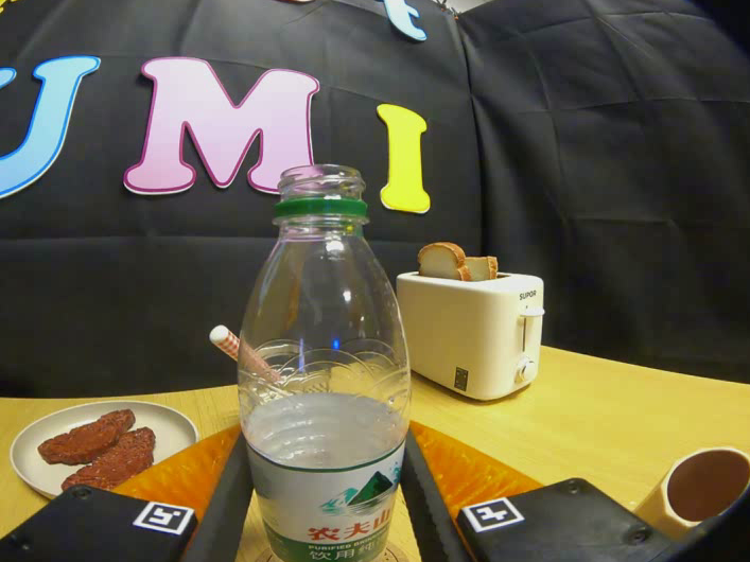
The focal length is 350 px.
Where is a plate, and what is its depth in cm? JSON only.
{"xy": [164, 420], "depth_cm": 31.6}
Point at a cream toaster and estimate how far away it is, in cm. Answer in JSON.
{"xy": [471, 319], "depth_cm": 37.2}
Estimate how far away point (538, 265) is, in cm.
85.4
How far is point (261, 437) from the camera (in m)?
0.103
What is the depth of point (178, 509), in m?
0.069
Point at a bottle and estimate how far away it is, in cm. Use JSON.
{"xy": [325, 374], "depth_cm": 10.2}
